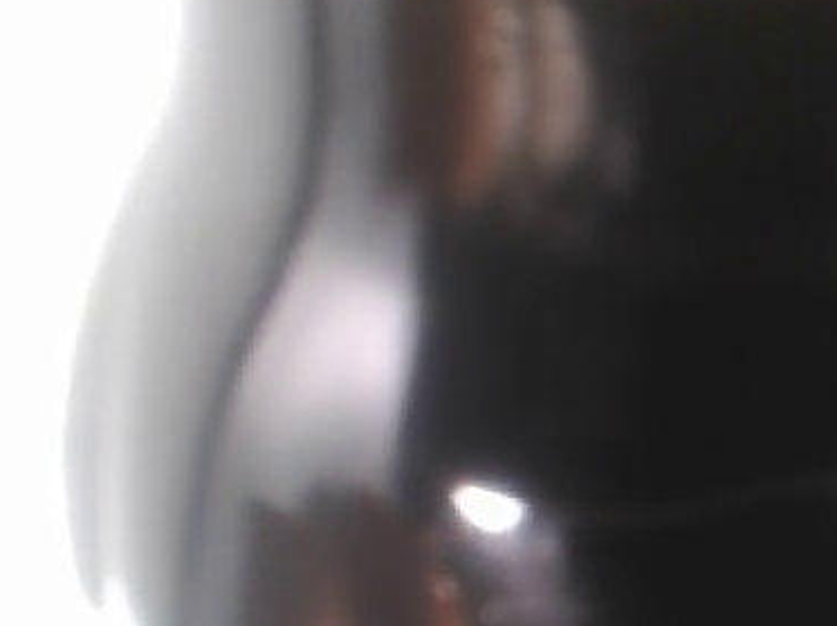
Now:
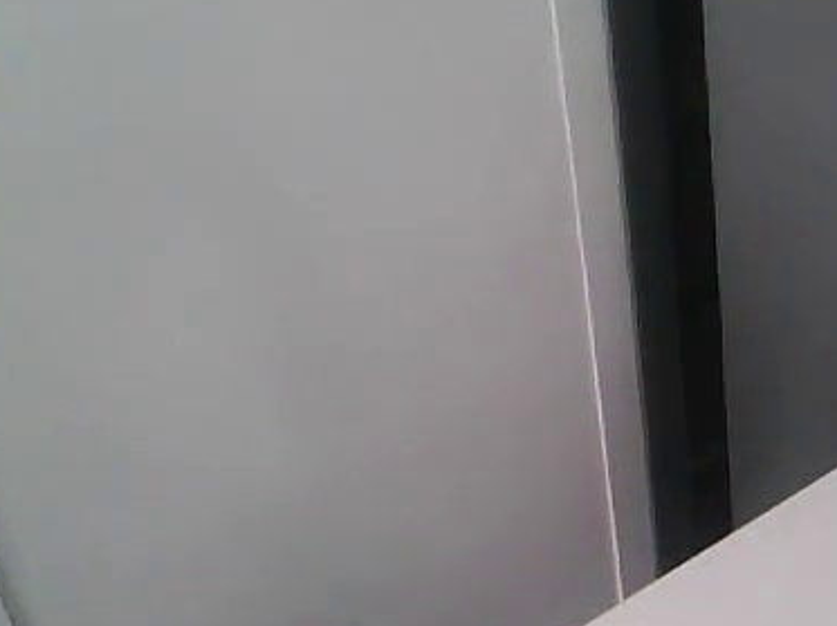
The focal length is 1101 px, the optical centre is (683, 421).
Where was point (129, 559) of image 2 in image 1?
out of view
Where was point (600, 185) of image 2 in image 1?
out of view
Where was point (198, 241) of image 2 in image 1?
out of view
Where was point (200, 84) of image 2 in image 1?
out of view
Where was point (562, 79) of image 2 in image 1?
out of view
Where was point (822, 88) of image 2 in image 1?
out of view
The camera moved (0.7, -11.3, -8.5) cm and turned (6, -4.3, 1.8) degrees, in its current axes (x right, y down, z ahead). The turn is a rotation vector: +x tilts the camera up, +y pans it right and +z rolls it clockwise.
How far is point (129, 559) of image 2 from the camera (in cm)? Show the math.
In image 1: out of view, so can't triangulate
Depth by eye ≈ 82.5 cm
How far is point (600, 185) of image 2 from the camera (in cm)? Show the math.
In image 1: out of view, so can't triangulate
Depth by eye ≈ 101.7 cm
